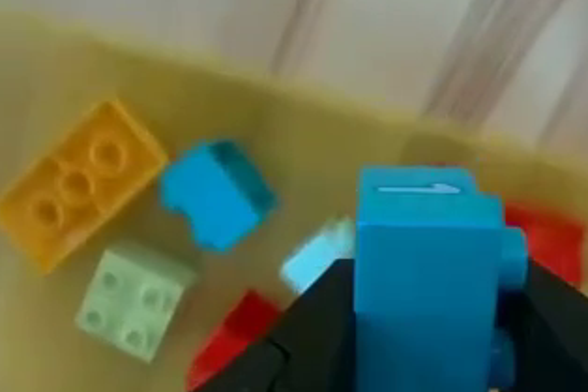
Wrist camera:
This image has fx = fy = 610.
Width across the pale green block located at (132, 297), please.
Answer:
My estimate is 3.3 centimetres.
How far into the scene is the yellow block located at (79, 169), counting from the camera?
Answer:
I'd say 20.9 centimetres.
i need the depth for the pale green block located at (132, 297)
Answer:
It's 21.7 centimetres away.
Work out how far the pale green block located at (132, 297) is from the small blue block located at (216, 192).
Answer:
My estimate is 5.5 centimetres.
